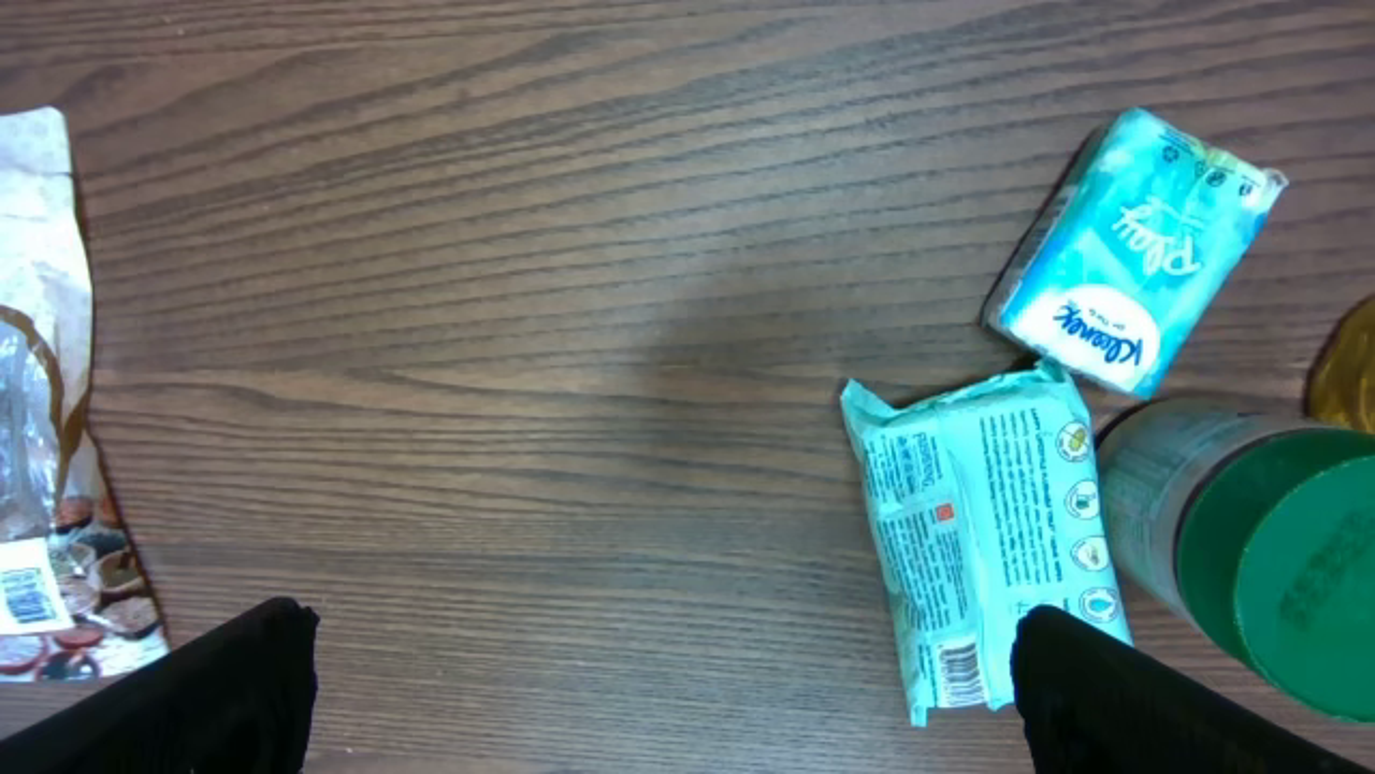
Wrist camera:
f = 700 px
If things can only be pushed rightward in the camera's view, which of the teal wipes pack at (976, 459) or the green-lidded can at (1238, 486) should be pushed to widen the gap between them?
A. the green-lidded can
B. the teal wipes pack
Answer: A
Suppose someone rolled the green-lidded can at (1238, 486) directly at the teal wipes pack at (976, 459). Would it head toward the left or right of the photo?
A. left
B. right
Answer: A
